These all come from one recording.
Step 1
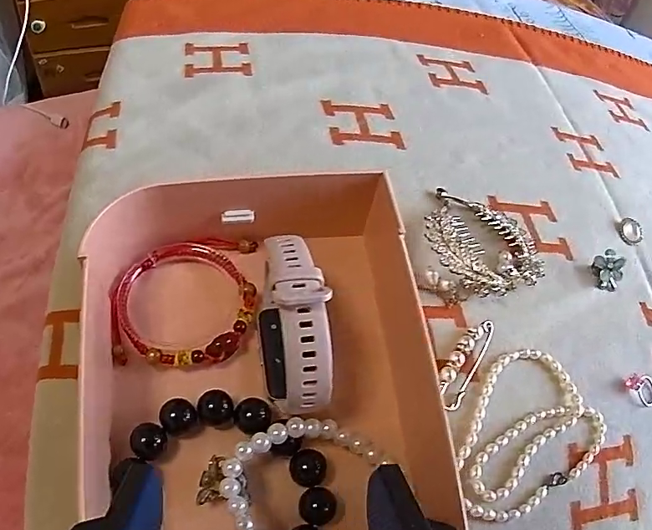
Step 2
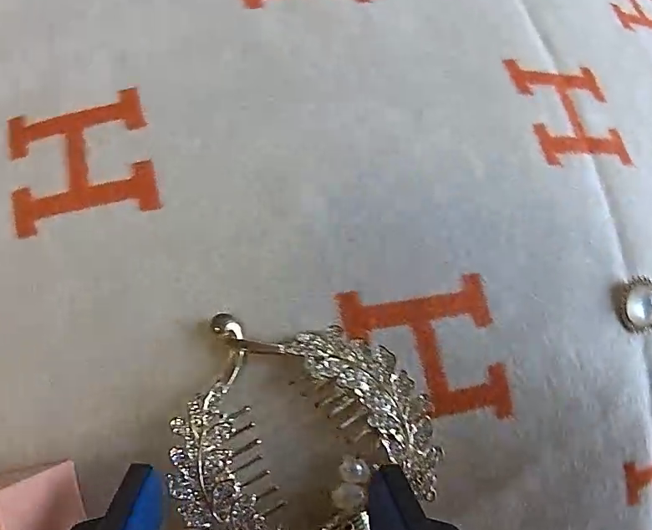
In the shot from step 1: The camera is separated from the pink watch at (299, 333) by 6.8 inches.
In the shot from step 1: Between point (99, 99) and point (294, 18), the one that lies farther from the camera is point (294, 18).
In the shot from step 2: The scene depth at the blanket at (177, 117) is 5.9 inches.
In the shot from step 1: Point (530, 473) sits 8.3 inches from the camera.
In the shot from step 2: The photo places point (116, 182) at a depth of 5.6 inches.
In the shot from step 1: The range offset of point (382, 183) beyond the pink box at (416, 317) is 1.2 inches.
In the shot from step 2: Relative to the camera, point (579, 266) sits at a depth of 6.3 inches.
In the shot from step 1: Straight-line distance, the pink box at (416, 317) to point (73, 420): 5.9 inches.
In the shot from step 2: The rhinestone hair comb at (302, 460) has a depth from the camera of 5.2 inches.
